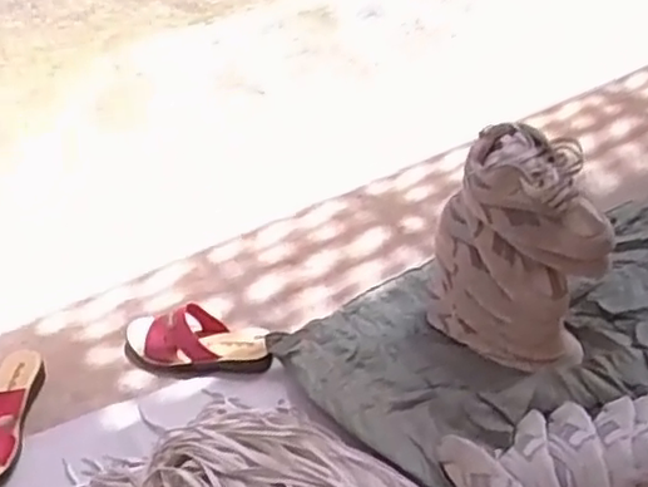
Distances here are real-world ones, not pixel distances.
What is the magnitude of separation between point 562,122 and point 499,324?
78.8cm

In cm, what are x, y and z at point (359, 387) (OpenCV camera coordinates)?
(5.0, 20.4, 111.0)

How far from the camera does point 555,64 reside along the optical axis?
2.092 metres

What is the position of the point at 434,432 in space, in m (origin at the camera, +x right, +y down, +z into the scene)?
(0.148, 0.254, 1.057)

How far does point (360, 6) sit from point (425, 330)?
1361mm

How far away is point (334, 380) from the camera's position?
1.101 m

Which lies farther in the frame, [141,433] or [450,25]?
[450,25]

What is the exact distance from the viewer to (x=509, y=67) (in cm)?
206.6

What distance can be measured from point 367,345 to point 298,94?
2.961 ft

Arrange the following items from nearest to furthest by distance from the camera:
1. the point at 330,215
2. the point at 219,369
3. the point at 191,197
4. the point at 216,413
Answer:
the point at 216,413
the point at 219,369
the point at 330,215
the point at 191,197

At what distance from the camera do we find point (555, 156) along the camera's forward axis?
1.053 meters

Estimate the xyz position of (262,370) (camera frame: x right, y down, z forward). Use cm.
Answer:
(-9.1, 18.9, 115.1)

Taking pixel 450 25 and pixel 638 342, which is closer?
pixel 638 342

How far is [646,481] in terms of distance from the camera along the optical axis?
860mm

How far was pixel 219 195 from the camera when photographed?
1686 millimetres

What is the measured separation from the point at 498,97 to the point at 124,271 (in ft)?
3.280

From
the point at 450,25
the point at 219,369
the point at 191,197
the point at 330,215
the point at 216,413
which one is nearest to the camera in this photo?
the point at 216,413

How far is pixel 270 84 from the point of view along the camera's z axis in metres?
1.959

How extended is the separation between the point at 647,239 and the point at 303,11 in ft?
4.205

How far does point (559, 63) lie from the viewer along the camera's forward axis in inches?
82.30

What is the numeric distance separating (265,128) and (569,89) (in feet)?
2.488

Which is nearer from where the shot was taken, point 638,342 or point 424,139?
point 638,342

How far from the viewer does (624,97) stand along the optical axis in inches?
74.69
